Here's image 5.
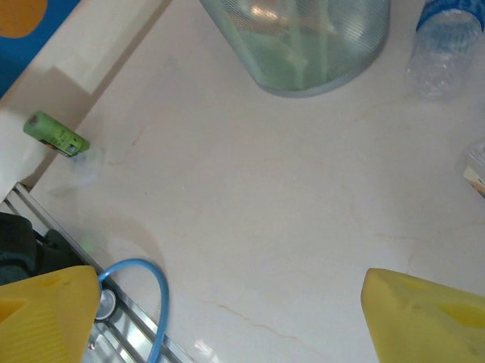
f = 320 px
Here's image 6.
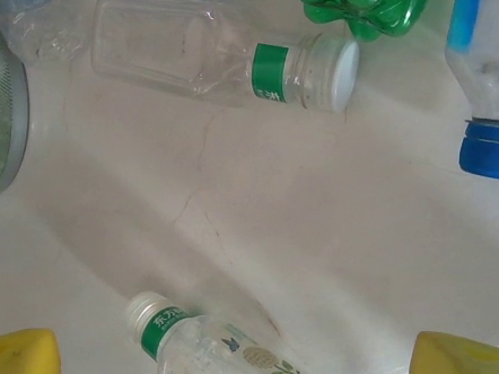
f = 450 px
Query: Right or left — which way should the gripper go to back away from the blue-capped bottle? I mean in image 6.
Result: right
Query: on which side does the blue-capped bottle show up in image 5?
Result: right
